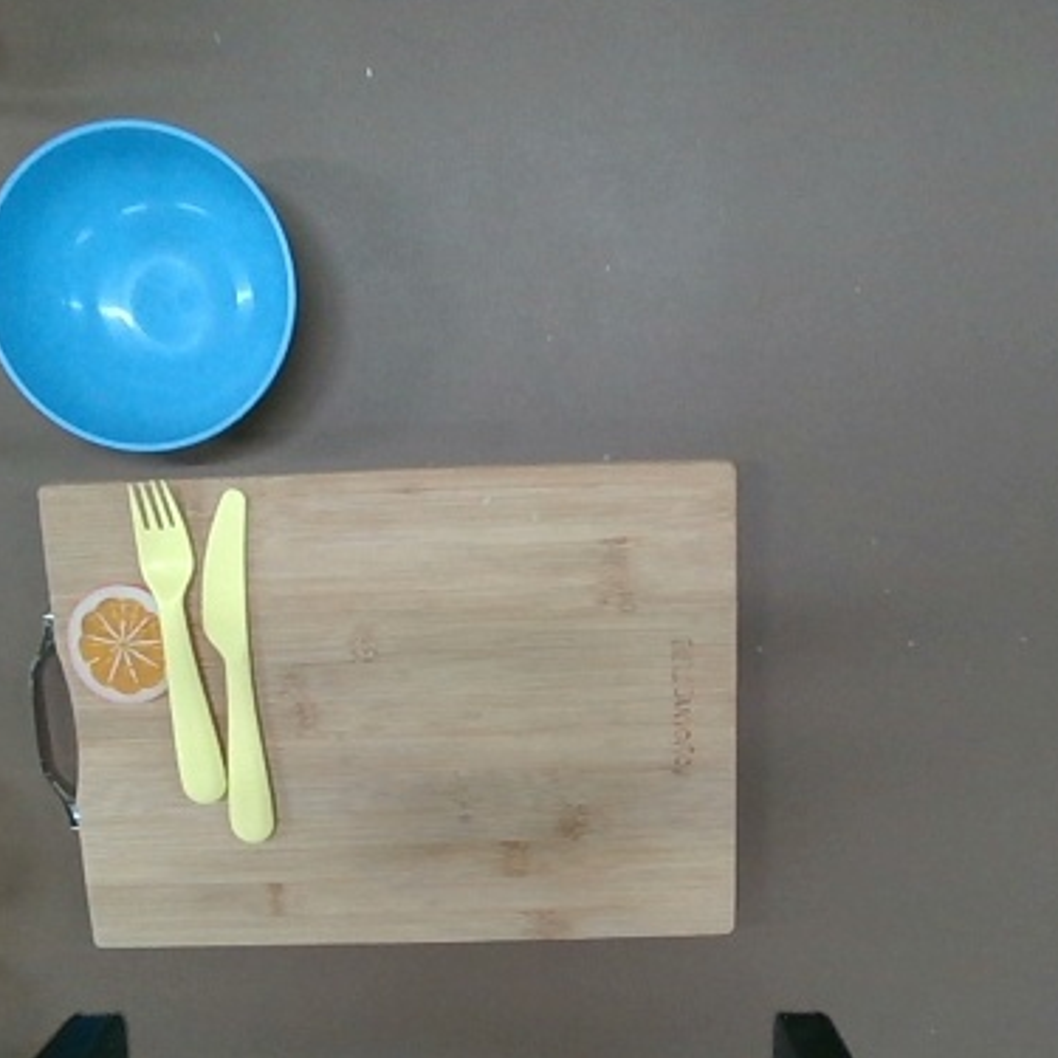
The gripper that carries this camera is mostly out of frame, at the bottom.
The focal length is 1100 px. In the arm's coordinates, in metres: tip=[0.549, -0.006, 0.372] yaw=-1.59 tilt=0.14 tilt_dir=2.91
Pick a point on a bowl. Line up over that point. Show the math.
Bowl: pixel (134, 275)
Going straight down, the gripper lands at: (522, 582)
Offset right in the picture ≈ -0.172 m
Offset up in the picture ≈ 0.144 m
Picture right, in the arm's axes = (cos(yaw), sin(yaw)) = (cos(-1.59), sin(-1.59)) = (-0.019, -1.000)
Picture up, in the arm's axes = (-sin(yaw), cos(yaw)) = (1.000, -0.019)
Move = offset right * picture right + offset up * picture up = -0.172 * (-0.019, -1.000) + 0.144 * (1.000, -0.019) = (0.147, 0.169) m
Goal = tip + move = (0.549, -0.006) + (0.147, 0.169) = (0.696, 0.163) m
Length of the move = sqrt(0.147^2 + 0.169^2) = 0.224 m
Lined up before the move (within 0.02 m)? 0.224 >= 0.02, so no
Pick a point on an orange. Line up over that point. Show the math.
Orange: pixel (114, 627)
Going straight down, the gripper lands at: (522, 582)
Offset right in the picture ≈ -0.196 m
Offset up in the picture ≈ -0.018 m
Picture right, in the arm's axes = (cos(yaw), sin(yaw)) = (cos(-1.59), sin(-1.59)) = (-0.019, -1.000)
Picture up, in the arm's axes = (-sin(yaw), cos(yaw)) = (1.000, -0.019)
Move = offset right * picture right + offset up * picture up = -0.196 * (-0.019, -1.000) + (-0.018) * (1.000, -0.019) = (-0.014, 0.196) m
Goal = tip + move = (0.549, -0.006) + (-0.014, 0.196) = (0.535, 0.190) m
Length of the move = sqrt((-0.014)^2 + 0.196^2) = 0.196 m
Lined up before the move (within 0.02 m)? 0.196 >= 0.02, so no
